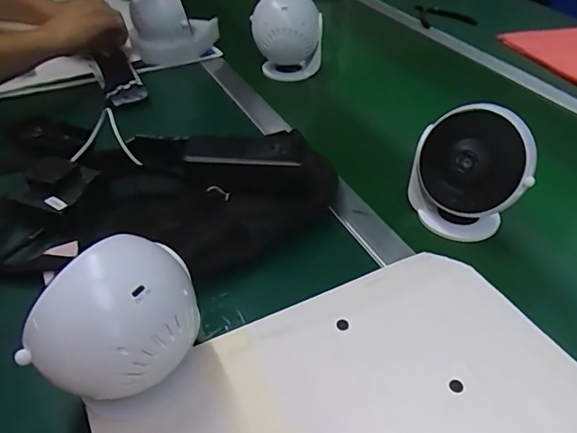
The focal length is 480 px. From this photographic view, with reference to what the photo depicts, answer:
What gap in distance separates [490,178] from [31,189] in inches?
18.01

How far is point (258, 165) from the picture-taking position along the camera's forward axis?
1.673 feet

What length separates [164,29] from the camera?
0.818m

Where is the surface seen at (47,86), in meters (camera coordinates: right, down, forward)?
(-0.366, -0.196, 0.765)

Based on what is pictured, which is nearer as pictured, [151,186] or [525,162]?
[525,162]

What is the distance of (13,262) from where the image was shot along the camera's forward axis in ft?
1.531

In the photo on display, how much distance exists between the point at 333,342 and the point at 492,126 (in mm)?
248

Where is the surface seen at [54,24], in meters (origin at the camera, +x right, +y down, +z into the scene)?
(-0.325, -0.265, 0.706)

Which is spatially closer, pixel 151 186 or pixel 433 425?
pixel 433 425

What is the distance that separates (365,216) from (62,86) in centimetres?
54.8

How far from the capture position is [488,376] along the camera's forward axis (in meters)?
0.356

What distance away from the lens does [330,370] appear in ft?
1.208

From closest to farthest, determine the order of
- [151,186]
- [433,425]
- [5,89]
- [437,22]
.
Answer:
[433,425], [151,186], [5,89], [437,22]

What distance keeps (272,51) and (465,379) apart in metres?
0.609

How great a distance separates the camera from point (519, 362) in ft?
1.178

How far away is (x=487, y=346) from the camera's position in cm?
37.4

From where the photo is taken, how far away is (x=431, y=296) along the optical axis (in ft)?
1.370

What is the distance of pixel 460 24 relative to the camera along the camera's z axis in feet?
3.516

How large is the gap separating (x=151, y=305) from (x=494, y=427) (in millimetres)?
254

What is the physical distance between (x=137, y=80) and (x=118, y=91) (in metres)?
0.031

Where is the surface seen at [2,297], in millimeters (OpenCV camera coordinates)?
(-253, 73, 432)

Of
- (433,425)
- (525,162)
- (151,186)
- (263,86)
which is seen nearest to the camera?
(433,425)

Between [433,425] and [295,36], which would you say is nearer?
[433,425]
